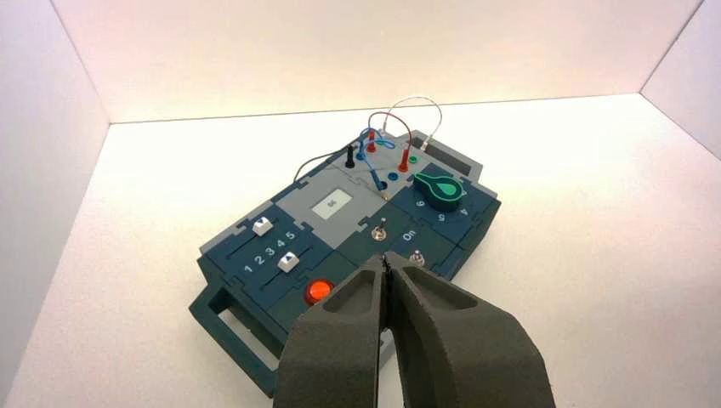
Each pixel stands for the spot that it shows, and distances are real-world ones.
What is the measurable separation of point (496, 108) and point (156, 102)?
25.85 inches

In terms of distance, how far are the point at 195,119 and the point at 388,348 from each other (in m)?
0.56

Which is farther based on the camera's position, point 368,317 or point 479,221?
point 479,221

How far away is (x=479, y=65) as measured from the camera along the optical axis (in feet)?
2.32

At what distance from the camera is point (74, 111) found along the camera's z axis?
54.9 cm

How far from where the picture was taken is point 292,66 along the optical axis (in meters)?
0.64

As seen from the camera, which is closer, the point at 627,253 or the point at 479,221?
the point at 479,221

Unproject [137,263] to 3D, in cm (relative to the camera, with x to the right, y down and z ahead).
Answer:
(-29.3, 7.5, 48.2)

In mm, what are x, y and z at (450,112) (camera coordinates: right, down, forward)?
(183, -192, 745)

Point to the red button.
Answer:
(317, 292)

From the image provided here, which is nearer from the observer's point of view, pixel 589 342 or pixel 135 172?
pixel 589 342

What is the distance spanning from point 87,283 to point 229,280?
226mm

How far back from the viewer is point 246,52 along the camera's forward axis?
611 millimetres

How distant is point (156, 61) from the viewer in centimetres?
59.4

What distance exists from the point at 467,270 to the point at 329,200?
21.2cm

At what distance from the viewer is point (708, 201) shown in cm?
62.0

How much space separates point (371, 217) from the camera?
0.45 metres

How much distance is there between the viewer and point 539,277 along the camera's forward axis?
50.3cm
